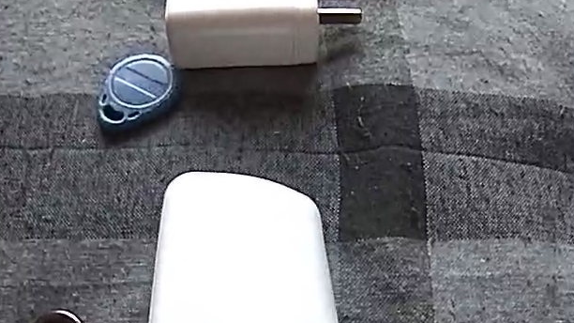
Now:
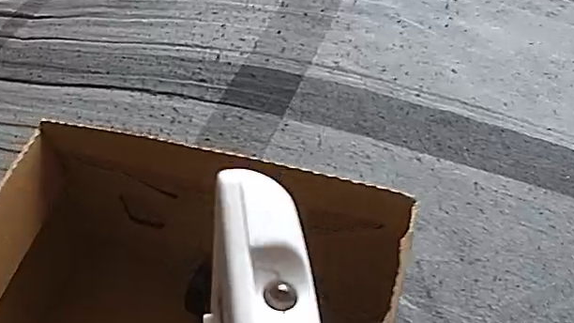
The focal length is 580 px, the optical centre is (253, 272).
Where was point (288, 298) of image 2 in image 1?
moved
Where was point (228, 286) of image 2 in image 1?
moved
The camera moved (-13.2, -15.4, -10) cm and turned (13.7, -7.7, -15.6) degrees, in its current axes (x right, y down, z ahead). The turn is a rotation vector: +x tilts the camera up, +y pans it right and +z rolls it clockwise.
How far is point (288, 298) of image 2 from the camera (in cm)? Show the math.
Same point in image 1: it moved, so can't triangulate
Estimated depth: about 8.9 cm
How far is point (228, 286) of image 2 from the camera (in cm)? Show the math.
Same point in image 1: it moved, so can't triangulate
Estimated depth: about 8.9 cm
